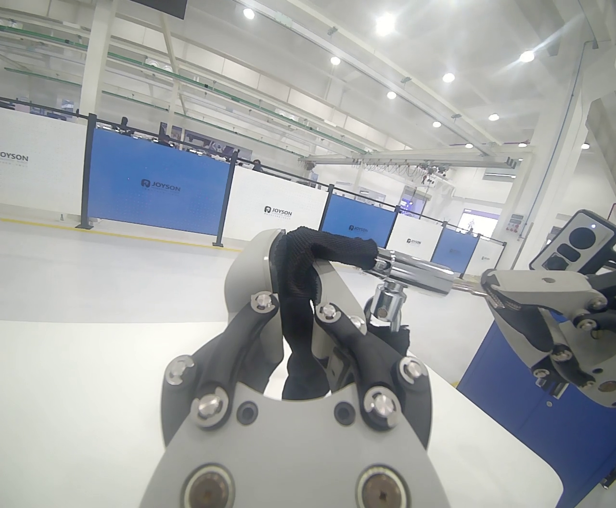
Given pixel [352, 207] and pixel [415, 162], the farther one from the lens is pixel [415, 162].
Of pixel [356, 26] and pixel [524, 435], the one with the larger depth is pixel [356, 26].
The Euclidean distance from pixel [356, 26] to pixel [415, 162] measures 11.4 ft.
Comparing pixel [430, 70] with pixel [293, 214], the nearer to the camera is pixel [293, 214].
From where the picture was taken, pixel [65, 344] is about 1.2 ft away.
